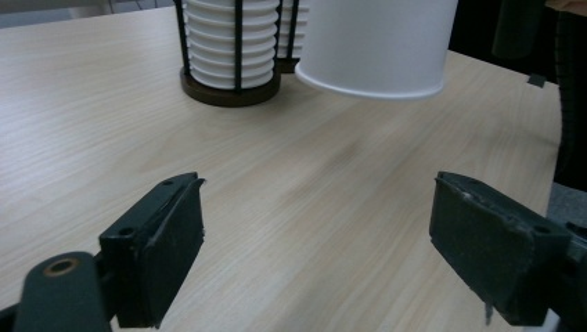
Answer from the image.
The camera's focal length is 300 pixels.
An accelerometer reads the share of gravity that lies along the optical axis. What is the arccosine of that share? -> 48 degrees
